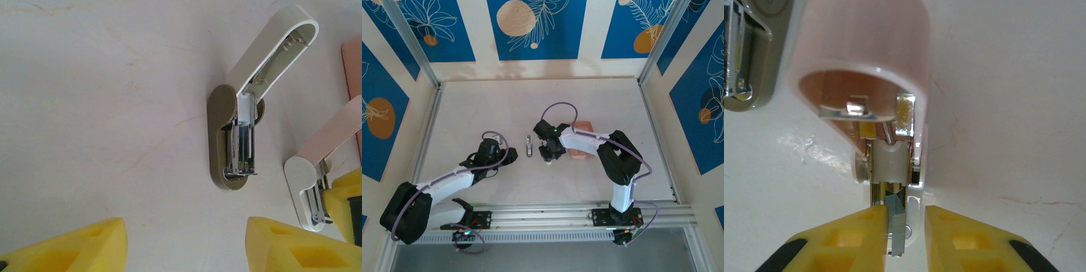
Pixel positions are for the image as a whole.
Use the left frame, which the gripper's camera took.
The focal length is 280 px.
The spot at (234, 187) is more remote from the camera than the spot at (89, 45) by 1.2 in.
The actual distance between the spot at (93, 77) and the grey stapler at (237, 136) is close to 3.6 in.
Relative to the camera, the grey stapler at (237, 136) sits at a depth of 6.7 in.
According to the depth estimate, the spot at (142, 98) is 6.2 in from the camera.
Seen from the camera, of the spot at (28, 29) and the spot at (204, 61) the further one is the spot at (204, 61).
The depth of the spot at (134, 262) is 5.6 in.
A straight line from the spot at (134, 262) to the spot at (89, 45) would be 4.5 in long.
